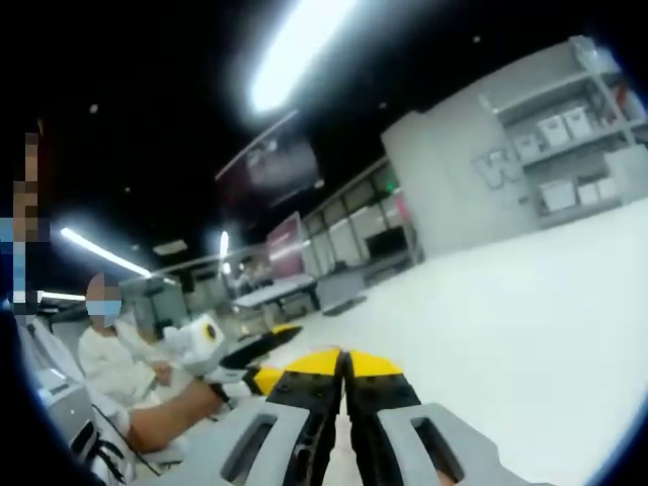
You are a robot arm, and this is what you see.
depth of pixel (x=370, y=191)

413 centimeters

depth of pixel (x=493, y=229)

213 centimeters

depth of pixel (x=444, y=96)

213 centimeters

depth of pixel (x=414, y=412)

5 centimeters

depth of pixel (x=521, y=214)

180 centimeters

